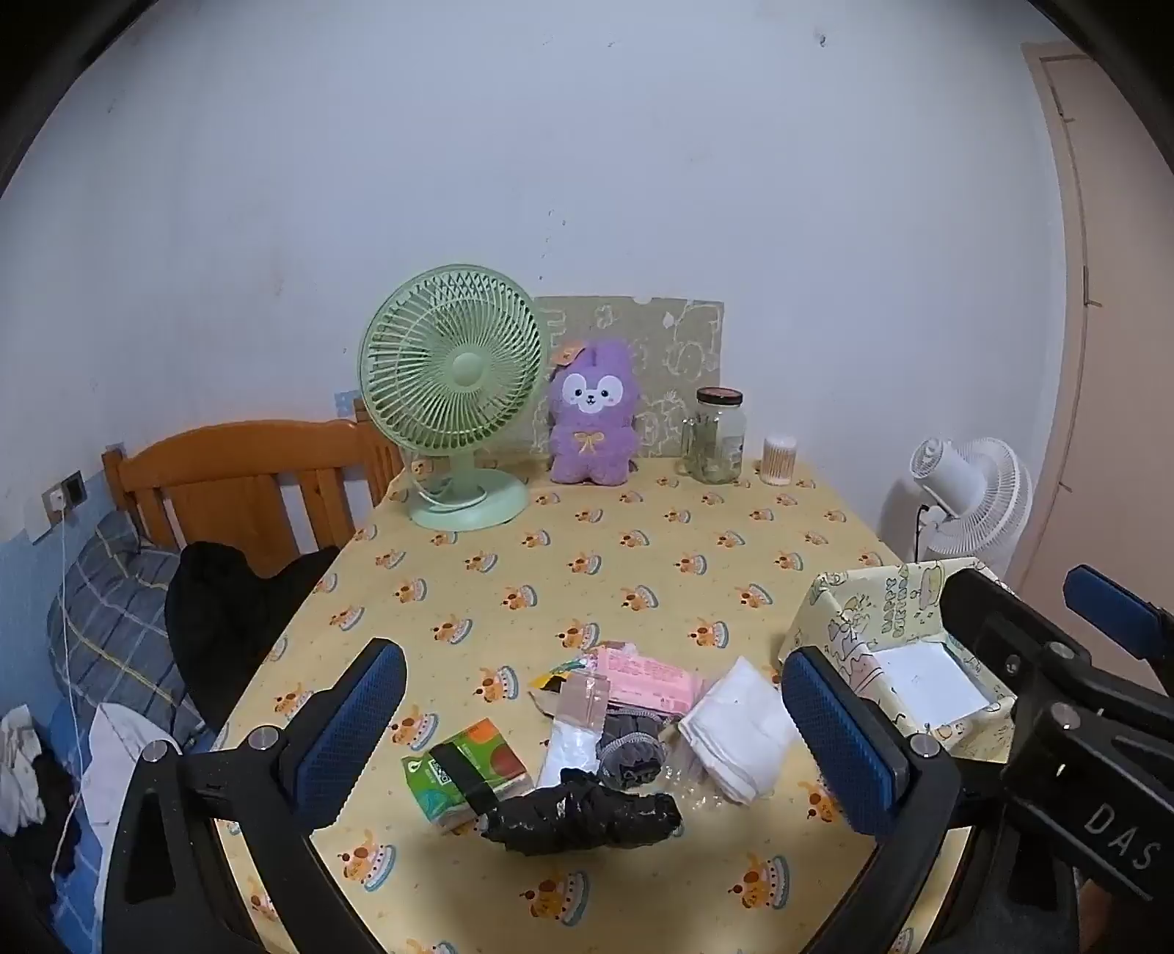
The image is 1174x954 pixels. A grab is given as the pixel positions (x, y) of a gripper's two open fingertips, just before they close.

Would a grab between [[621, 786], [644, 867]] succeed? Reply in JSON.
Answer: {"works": true}

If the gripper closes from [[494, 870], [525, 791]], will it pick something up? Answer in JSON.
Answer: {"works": true}

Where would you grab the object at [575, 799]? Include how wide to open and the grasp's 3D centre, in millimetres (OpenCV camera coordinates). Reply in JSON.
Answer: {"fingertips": [[600, 772], [615, 872]], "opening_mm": 70, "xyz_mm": [9, 175, 216]}

